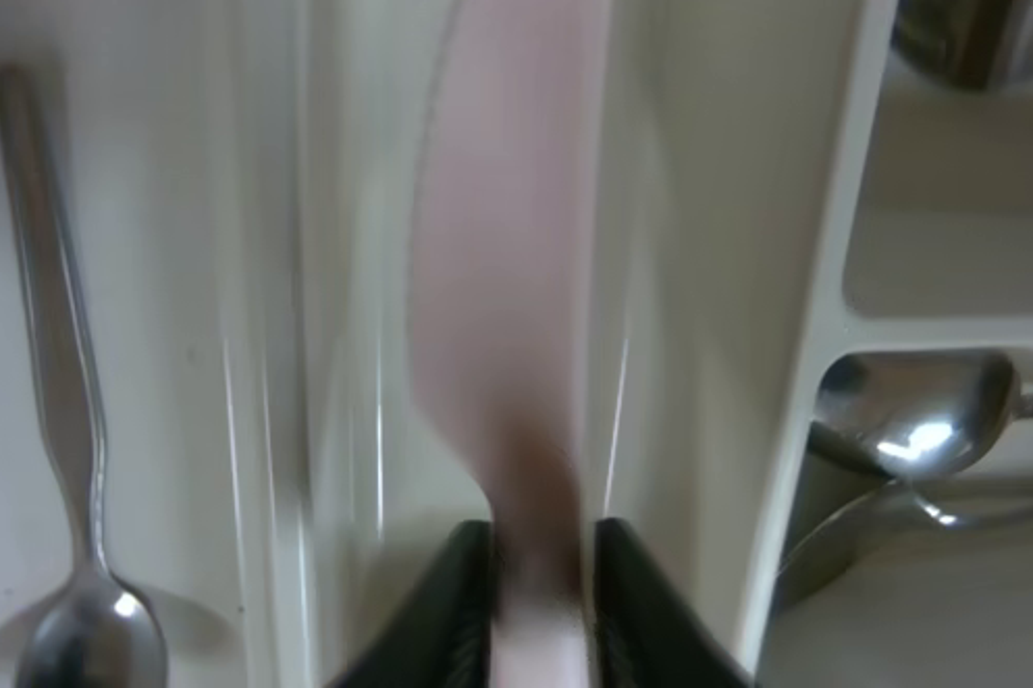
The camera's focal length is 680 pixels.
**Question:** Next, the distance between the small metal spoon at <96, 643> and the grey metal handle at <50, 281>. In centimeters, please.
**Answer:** I get 7.7cm.

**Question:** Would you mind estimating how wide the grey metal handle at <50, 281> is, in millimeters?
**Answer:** Somewhere near 10mm.

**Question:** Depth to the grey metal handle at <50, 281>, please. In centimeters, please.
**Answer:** The depth is 12.4cm.

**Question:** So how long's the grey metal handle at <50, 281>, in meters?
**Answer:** It comes to about 0.096m.

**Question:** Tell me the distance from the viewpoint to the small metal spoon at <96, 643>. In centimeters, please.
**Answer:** The camera is 14.0cm from the small metal spoon at <96, 643>.

